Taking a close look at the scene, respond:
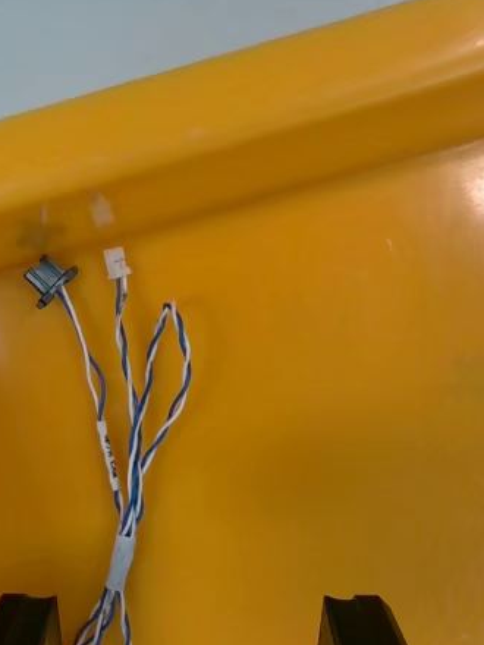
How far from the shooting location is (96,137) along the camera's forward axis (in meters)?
0.098

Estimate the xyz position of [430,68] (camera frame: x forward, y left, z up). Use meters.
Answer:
(0.101, -0.032, 0.043)

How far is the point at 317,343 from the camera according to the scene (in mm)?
172

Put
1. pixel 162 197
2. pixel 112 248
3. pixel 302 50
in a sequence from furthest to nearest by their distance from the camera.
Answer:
pixel 112 248 > pixel 162 197 > pixel 302 50

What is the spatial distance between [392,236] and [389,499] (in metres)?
0.078

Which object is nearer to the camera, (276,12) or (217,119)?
(217,119)

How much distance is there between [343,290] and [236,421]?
49mm

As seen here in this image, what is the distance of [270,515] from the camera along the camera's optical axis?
17.5cm

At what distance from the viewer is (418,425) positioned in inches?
6.92

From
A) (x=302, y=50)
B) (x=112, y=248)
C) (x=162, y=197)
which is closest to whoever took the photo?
(x=302, y=50)

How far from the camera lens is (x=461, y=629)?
0.597 feet

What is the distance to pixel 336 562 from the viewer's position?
17.7 centimetres

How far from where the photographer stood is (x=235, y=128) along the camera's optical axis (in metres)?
0.100

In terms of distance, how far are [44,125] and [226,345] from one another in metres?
0.088

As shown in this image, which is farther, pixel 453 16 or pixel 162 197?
pixel 162 197

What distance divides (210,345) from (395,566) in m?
0.088

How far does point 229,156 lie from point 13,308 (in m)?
0.088

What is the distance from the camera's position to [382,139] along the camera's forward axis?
13.6 centimetres

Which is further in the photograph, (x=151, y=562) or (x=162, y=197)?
(x=151, y=562)

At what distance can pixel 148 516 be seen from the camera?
0.564 feet

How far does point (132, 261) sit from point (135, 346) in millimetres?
25

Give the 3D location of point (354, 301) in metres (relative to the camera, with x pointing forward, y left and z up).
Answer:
(0.171, -0.032, 0.006)

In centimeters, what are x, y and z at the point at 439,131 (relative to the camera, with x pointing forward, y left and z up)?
(14.5, -4.7, 4.6)
